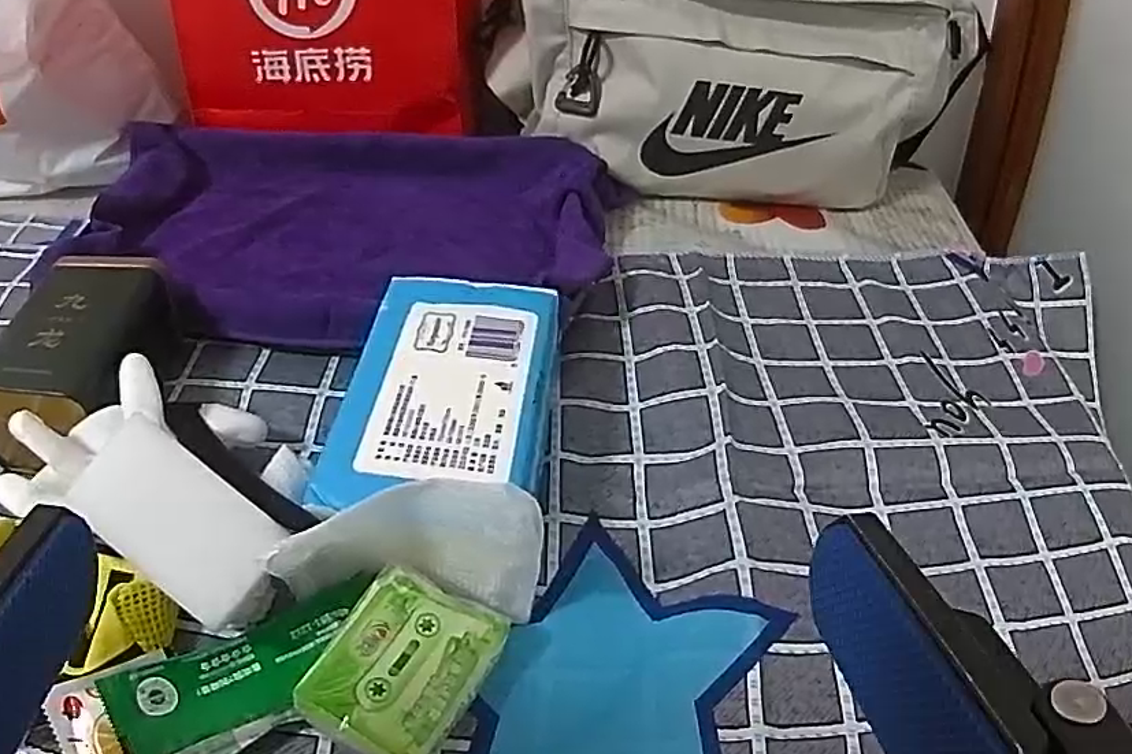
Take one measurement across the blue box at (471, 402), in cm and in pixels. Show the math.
Real span: about 9.0 cm
Endpoints: (348, 391), (549, 409)
Span in the image = sqrt((549 - 348)^2 + (409 - 391)^2) = 202 px
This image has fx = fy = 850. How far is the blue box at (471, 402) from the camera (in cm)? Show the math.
Depth = focal length * real span / span in the image = 850 * 9.0 / 202 = 37.9 cm
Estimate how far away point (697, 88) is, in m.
0.57
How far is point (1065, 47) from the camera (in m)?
0.58
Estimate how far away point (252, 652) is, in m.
0.31
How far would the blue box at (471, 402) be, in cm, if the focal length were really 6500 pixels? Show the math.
Depth = focal length * real span / span in the image = 6500 * 9.0 / 202 = 289.6 cm
